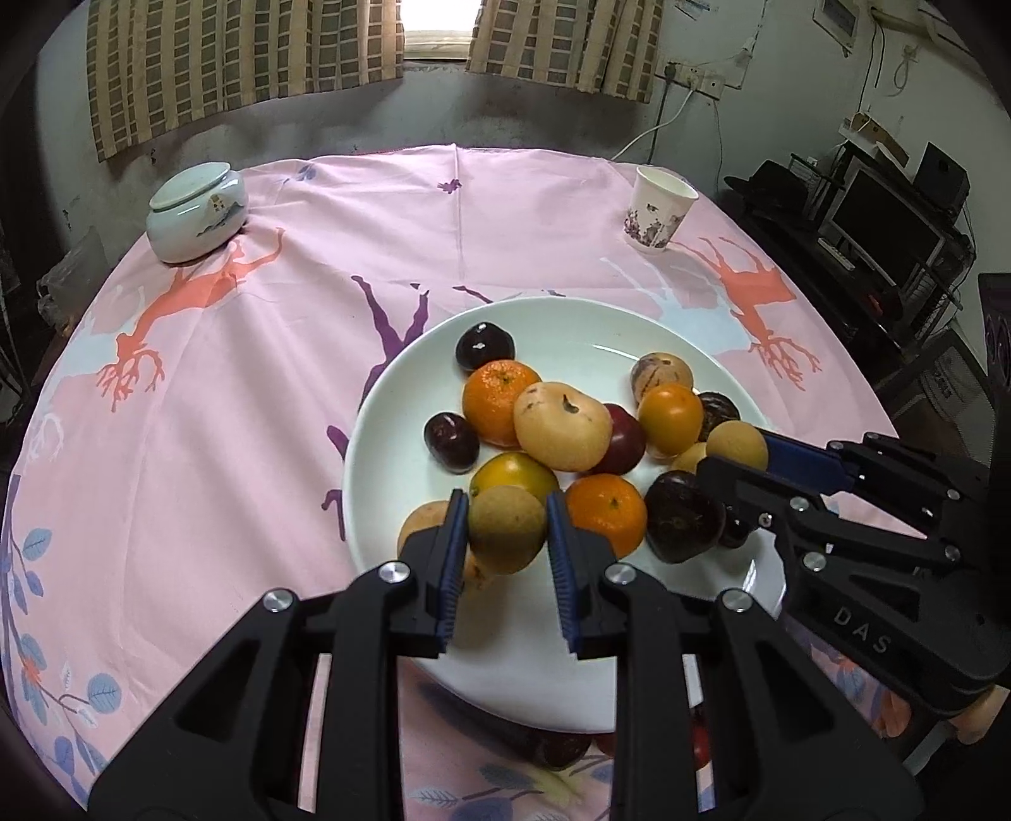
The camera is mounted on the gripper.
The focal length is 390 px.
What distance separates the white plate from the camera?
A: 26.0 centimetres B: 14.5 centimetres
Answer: A
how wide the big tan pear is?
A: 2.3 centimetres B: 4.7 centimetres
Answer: B
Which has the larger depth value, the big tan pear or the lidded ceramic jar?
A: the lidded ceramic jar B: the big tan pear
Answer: A
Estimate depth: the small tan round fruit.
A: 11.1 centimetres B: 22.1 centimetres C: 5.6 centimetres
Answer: A
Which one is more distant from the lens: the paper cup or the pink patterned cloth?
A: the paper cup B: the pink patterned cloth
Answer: A
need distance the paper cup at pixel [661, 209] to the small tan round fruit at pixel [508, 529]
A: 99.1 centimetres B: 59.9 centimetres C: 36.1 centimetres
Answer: C
